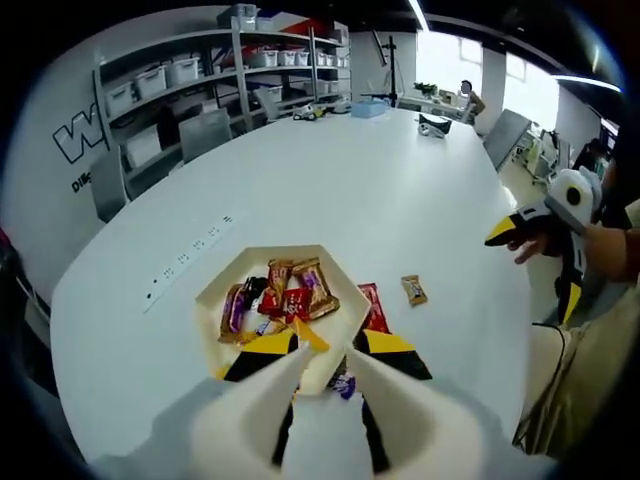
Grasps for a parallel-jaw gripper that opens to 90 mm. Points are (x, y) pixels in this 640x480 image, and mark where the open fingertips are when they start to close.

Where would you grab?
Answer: [[398, 292], [427, 287]]

